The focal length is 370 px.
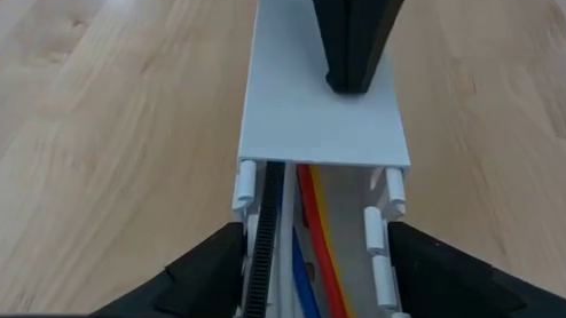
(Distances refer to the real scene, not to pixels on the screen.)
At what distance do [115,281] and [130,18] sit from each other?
0.554 feet

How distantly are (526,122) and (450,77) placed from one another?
0.152 feet

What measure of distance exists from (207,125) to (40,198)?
78 mm

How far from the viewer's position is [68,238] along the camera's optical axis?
0.14 meters

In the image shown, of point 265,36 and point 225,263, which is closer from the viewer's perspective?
point 225,263

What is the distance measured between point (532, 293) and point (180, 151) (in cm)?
14.4

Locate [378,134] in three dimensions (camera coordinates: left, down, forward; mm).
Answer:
(-29, -8, 114)

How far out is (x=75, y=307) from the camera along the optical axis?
5.05 inches

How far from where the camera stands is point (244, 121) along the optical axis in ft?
0.37

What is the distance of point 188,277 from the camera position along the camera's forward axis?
0.07 metres

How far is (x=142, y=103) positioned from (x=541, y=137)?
7.95 inches

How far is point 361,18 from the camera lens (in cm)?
11.3

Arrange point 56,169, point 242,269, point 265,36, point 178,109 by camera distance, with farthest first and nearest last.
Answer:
point 178,109, point 56,169, point 265,36, point 242,269

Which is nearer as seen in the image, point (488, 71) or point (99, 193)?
point (99, 193)

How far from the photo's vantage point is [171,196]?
15.7 cm

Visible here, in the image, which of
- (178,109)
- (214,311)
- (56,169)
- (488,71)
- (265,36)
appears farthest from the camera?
(488,71)

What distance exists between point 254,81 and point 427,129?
10.2cm

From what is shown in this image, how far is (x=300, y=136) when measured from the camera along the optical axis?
0.11 meters

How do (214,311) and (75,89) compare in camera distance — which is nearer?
(214,311)

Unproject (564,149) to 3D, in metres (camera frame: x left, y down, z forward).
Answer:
(-0.139, -0.005, 0.180)

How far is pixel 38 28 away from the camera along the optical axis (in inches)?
8.85

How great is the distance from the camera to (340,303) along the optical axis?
0.12 meters

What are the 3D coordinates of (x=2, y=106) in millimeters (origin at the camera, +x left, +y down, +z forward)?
(139, -26, 185)
